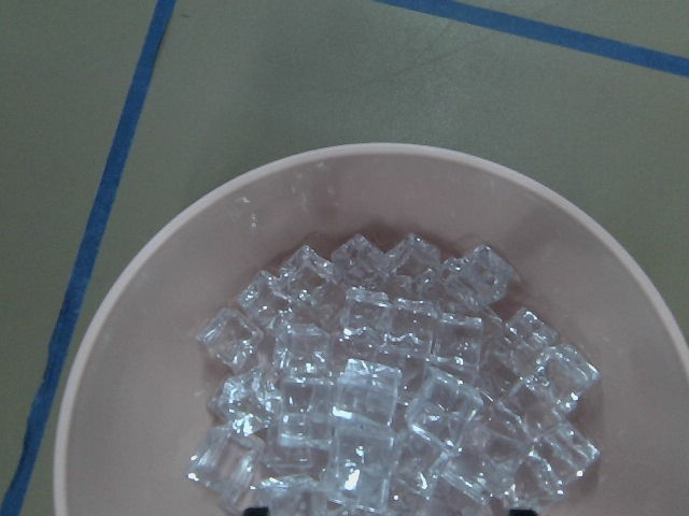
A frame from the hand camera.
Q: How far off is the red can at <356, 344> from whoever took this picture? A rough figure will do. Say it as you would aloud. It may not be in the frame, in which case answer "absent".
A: absent
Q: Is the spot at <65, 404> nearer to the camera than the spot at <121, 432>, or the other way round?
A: the spot at <65, 404>
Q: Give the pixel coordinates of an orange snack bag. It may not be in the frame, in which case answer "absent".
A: absent
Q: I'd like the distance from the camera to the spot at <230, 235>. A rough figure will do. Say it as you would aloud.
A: seven inches
